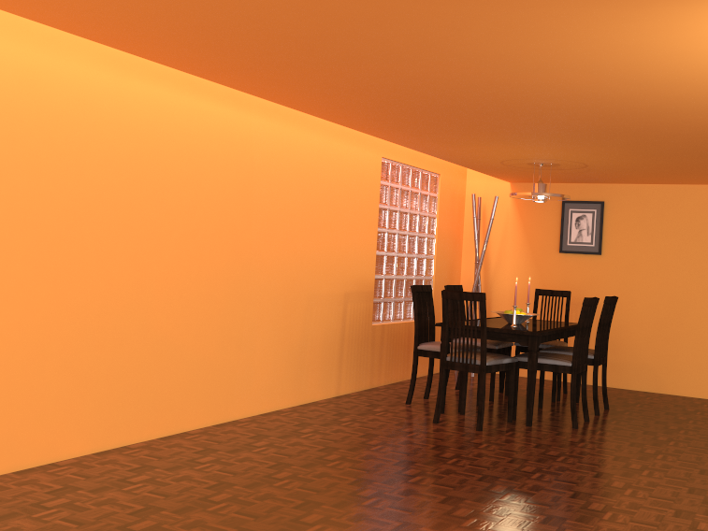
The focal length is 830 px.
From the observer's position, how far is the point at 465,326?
16.9 feet

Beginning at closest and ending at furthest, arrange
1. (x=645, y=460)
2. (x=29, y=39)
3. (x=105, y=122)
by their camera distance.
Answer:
(x=29, y=39) → (x=105, y=122) → (x=645, y=460)

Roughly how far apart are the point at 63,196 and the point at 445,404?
3.02 metres

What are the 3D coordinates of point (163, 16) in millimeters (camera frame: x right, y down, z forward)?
(-626, -820, 2749)

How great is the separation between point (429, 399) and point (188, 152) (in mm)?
2548

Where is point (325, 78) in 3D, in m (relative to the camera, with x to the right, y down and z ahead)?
(-0.12, -0.80, 3.52)

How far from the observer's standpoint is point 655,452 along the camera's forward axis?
14.5ft

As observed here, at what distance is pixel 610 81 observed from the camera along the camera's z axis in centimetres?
323

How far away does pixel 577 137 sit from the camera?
465cm

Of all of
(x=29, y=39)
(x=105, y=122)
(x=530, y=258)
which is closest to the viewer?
(x=29, y=39)

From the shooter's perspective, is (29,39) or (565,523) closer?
(565,523)

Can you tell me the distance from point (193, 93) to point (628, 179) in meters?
3.73

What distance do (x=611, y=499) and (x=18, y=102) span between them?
2941 millimetres

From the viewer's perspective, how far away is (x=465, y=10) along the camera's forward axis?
8.05 feet

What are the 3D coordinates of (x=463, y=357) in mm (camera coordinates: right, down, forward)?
(649, 545, 4892)

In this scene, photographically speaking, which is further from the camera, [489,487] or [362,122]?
[362,122]

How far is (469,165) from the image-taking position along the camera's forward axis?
6.25m

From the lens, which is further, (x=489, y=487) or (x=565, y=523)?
(x=489, y=487)

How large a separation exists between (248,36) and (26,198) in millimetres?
1215

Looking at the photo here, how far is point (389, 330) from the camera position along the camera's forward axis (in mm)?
6373

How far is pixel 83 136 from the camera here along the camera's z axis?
369 cm

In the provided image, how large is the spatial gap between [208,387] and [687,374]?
4.05m

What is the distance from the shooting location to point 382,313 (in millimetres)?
6271
